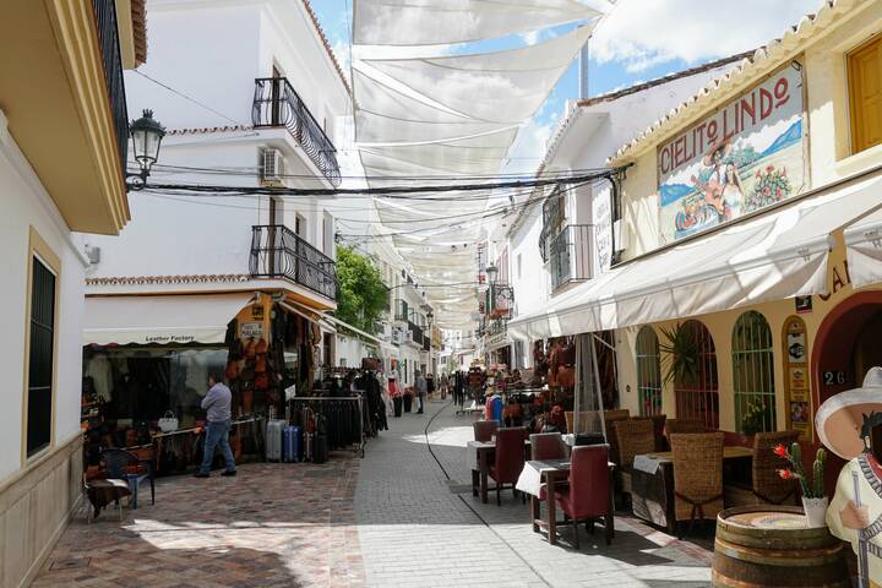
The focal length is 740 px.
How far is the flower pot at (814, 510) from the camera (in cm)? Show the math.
Edges: (814, 497), (814, 528)
Actual size ≈ 18.3 cm
Size in the image = 528 - 497 = 31 px
Distance from the camera = focal length * actual size / size in the image = 740 * 18.3 / 31 = 436.8 cm
